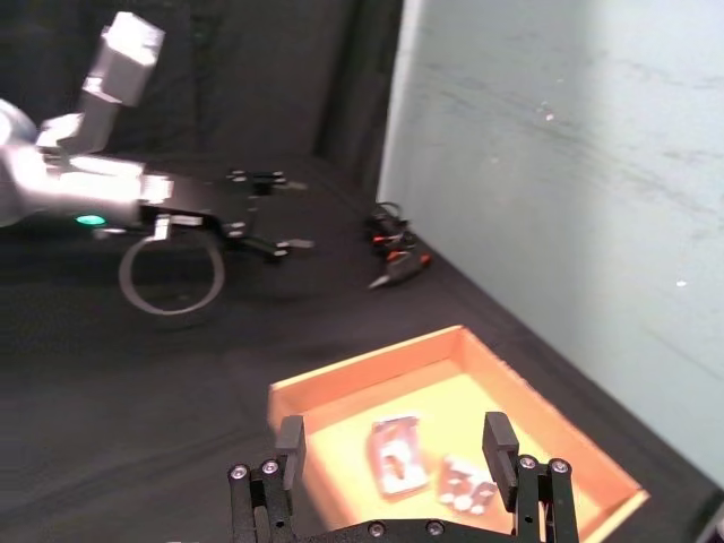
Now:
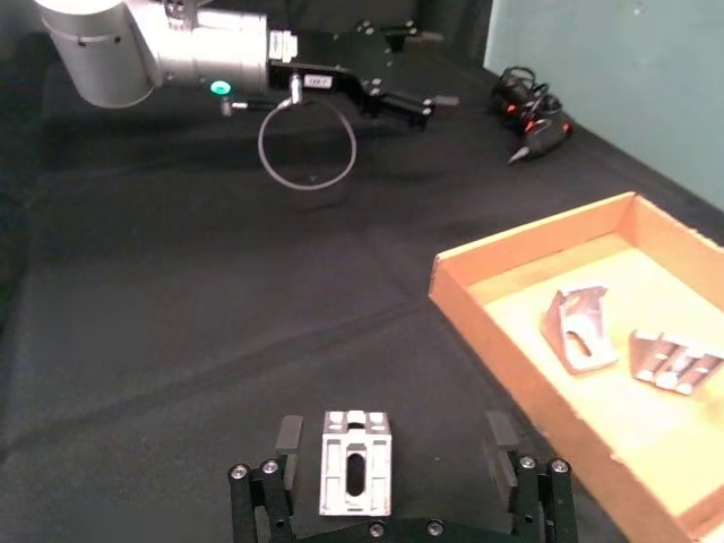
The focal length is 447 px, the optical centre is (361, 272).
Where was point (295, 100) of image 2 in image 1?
[160, 236]
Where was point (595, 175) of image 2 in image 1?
[443, 303]
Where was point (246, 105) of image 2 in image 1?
[120, 231]
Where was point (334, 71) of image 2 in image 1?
[200, 213]
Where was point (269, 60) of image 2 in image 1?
[140, 201]
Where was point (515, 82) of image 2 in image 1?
[383, 216]
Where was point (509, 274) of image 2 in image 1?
[348, 398]
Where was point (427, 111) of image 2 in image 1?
[281, 252]
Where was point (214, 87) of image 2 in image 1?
[82, 219]
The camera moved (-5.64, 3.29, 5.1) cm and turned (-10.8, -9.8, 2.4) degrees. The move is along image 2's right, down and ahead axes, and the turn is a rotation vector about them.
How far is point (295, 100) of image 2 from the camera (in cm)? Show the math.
Match in image 1: (160, 236)
Lens distortion: small
Corrected for the turn = (160, 236) rotated by (10.8, 9.8, -2.4) degrees = (239, 160)
Disparity in y = 160 - 100 = 60 px
Pixels from centre = 160 - 272 = -112 px
Depth = (focal length * move down - pixels from centre * move ahead) / disparity = (447 * 3.29 - (-112) * 5.1) / 60 = (1470.63 - (-571.2)) / 60 = 2041.83 / 60 = 34.0 cm
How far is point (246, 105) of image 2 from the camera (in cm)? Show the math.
Match in image 1: (120, 231)
Lens distortion: small
Corrected for the turn = (120, 231) rotated by (10.8, 9.8, -2.4) degrees = (202, 158)
Disparity in y = 158 - 105 = 53 px
Pixels from centre = 158 - 272 = -114 px
Depth = (focal length * move down - pixels from centre * move ahead) / disparity = (447 * 3.29 - (-114) * 5.1) / 53 = (1470.63 - (-581.4)) / 53 = 2052.03 / 53 = 38.7 cm
